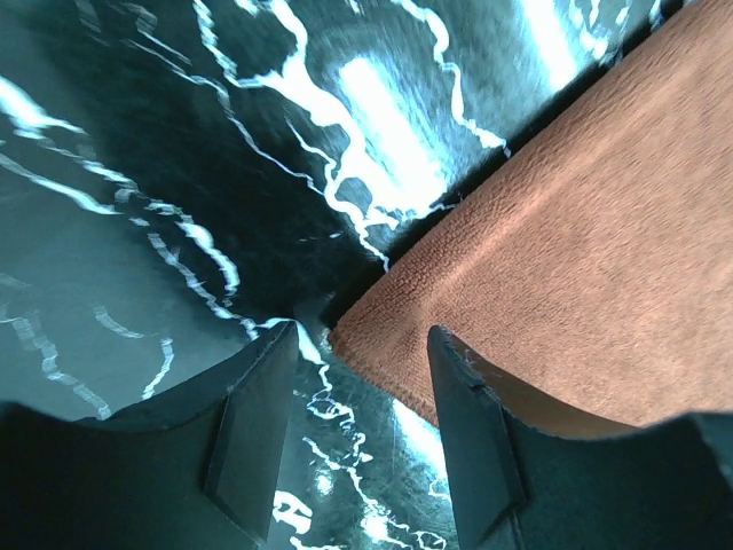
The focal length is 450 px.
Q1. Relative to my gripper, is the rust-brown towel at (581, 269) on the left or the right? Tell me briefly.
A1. Measured against the claw, the rust-brown towel lies right.

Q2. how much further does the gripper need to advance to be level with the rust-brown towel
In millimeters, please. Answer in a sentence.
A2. Along the tool axis, the rust-brown towel sits beyond the tool tip by 35 millimeters.

